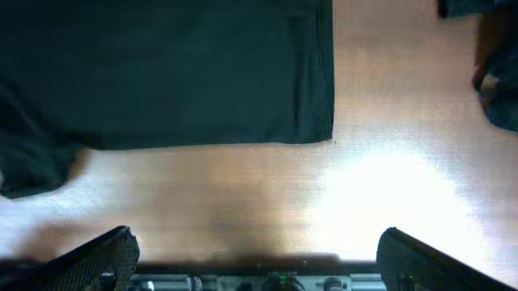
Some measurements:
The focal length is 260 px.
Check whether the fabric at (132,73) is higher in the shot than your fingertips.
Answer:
Yes.
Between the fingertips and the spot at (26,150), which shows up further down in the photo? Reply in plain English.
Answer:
In the photo, the fingertips appear further down.
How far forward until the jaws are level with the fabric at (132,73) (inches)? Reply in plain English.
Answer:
Ignoring sideways offset, the fabric at (132,73) is ahead of the fingertips along the gripper's axis by 11.6 in.
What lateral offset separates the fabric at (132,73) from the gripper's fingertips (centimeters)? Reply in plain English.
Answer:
Relative to the jaws, the side-to-side position of the fabric at (132,73) is 17.3 cm left.
